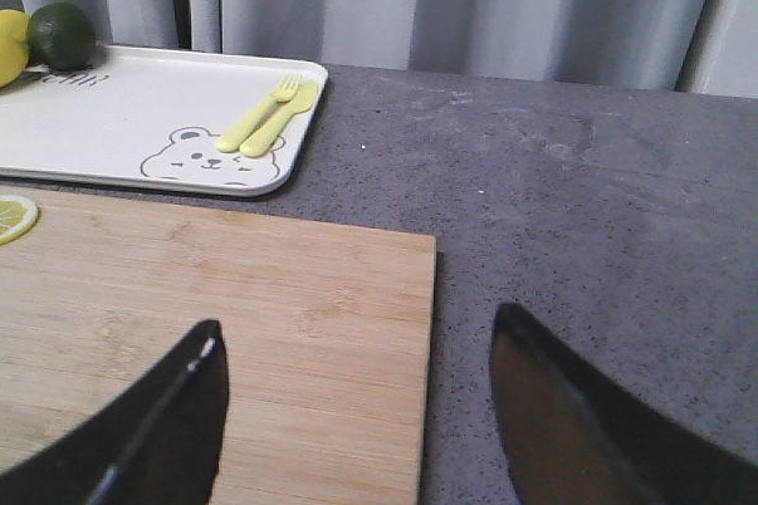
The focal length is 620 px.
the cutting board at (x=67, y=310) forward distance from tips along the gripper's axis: 20.9 centimetres
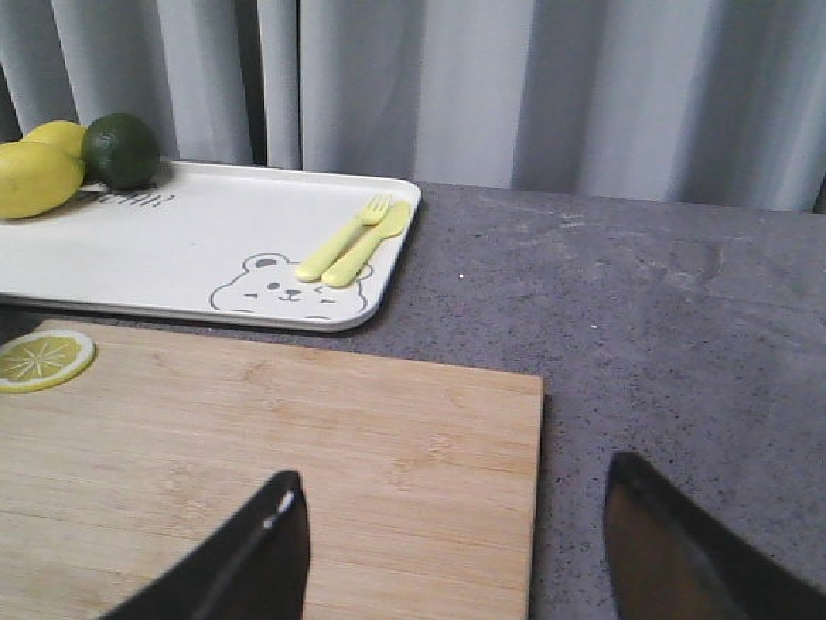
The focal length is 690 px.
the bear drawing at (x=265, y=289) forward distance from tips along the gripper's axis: 40.1 centimetres
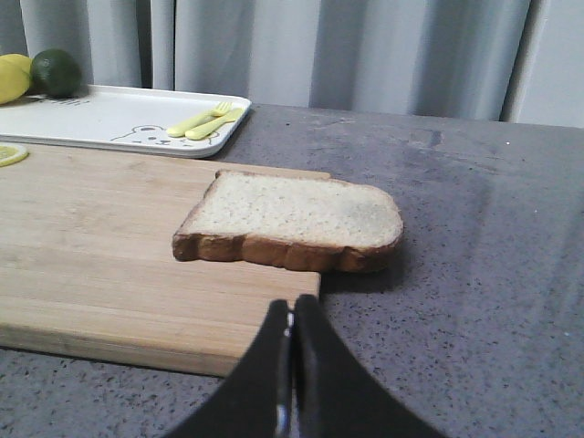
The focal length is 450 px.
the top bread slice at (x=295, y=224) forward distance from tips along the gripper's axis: 16.5 centimetres
